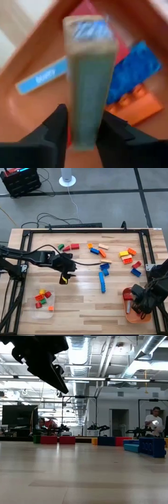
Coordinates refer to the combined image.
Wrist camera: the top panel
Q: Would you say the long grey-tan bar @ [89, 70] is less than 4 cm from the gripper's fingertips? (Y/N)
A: N
